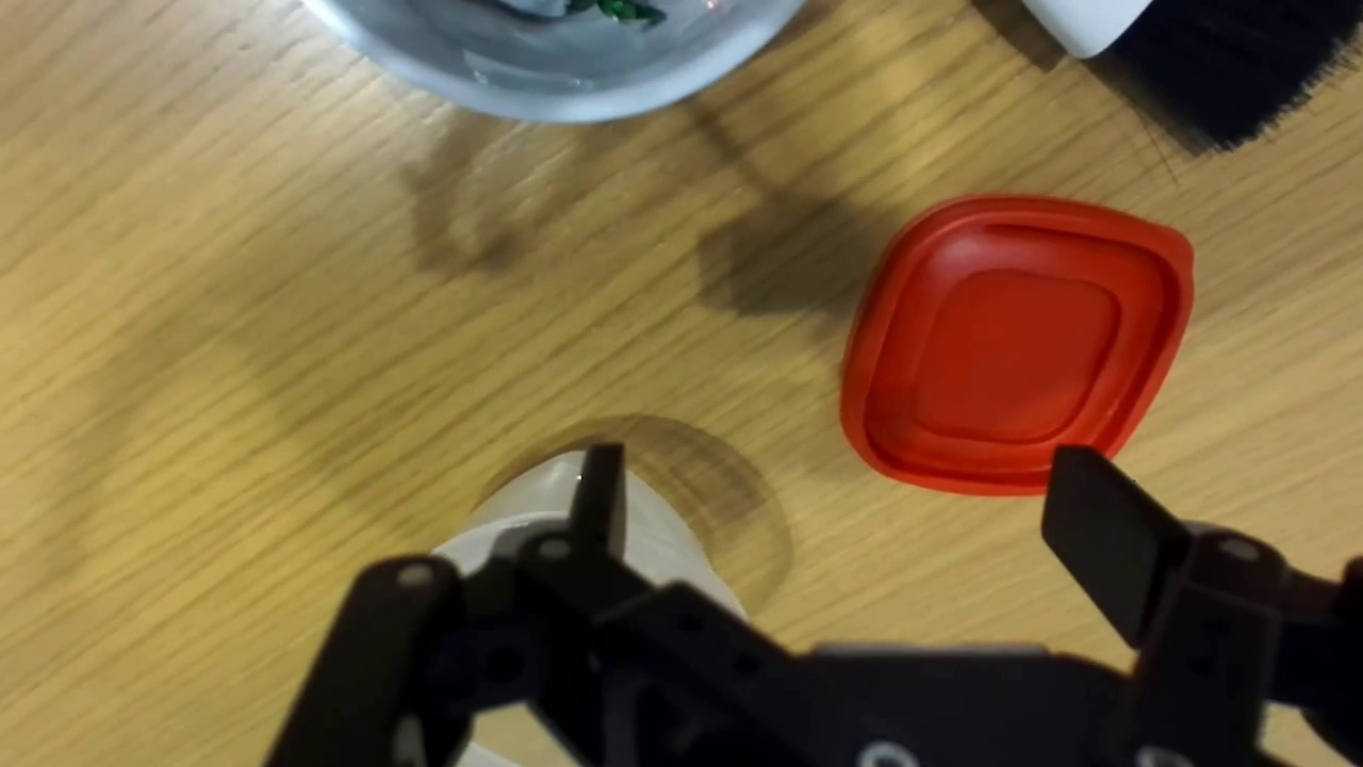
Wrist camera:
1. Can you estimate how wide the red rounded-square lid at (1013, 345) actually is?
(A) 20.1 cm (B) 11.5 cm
B
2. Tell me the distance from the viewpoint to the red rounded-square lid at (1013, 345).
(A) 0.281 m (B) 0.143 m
A
